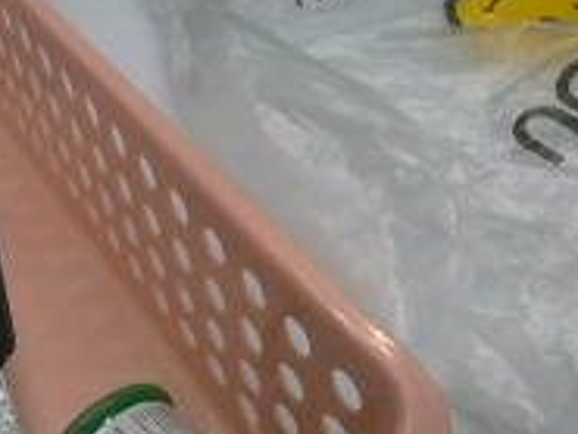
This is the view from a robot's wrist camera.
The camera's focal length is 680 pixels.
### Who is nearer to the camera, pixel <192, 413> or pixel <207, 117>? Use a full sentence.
In the depth comparison of pixel <192, 413> and pixel <207, 117>, the closer one is pixel <192, 413>.

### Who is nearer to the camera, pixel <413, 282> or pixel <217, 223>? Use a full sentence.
In the depth comparison of pixel <413, 282> and pixel <217, 223>, the closer one is pixel <217, 223>.

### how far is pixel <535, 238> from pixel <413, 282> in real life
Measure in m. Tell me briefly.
distance from pixel <413, 282> to pixel <535, 238> is roughly 0.053 metres

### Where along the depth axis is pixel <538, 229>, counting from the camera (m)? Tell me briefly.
The depth of pixel <538, 229> is 0.252 metres.

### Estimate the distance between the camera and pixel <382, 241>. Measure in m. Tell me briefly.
The image puts pixel <382, 241> at a depth of 0.247 metres.

